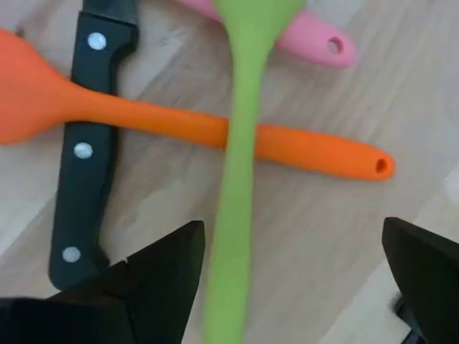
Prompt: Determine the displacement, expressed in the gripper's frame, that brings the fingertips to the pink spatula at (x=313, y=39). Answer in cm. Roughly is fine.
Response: In the gripper's frame, the offset from the fingertips to the pink spatula at (x=313, y=39) is 1 cm right, 6 cm up and 3 cm forward.

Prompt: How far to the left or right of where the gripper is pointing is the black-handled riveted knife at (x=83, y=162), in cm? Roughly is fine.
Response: Best guess: 7 cm left.

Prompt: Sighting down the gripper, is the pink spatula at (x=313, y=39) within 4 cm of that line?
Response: No.

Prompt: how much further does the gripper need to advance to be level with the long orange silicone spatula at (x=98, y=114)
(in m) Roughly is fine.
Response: 0.01 m ahead.

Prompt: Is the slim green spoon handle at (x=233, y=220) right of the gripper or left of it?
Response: For the slim green spoon handle at (x=233, y=220), it's left.

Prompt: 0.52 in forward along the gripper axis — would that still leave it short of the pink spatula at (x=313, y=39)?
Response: Yes.

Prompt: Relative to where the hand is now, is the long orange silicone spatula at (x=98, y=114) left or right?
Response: Left, that's it.

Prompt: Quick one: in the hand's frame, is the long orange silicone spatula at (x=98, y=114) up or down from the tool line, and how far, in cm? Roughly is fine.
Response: The gripper's vertical error to the long orange silicone spatula at (x=98, y=114), expressed in its own frame, is 4 cm up.

